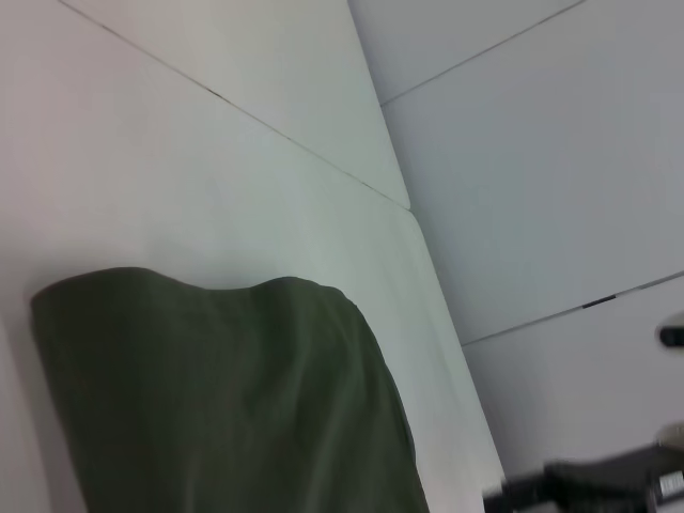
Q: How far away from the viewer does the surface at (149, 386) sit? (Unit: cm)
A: 27.1
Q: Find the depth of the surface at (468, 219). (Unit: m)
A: 0.898
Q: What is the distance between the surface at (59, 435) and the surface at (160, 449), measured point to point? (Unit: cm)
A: 4.1
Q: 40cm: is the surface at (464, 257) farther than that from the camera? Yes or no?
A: yes
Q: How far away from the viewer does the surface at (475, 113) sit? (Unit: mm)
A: 908
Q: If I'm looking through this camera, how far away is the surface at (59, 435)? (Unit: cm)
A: 26.3
